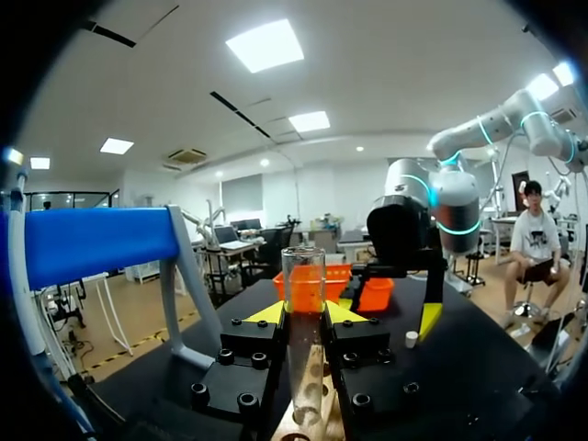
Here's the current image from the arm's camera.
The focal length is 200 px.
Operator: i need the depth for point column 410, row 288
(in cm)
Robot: 52.0
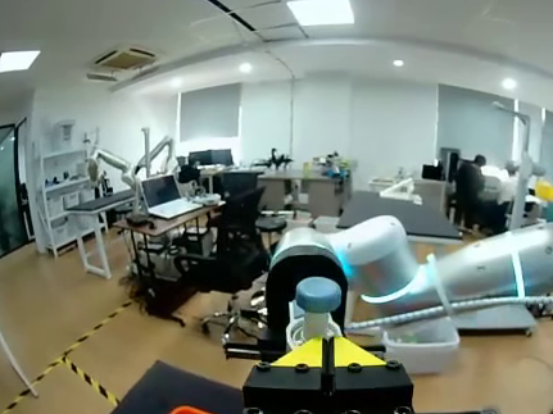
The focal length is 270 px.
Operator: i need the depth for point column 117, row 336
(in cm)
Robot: 157.5
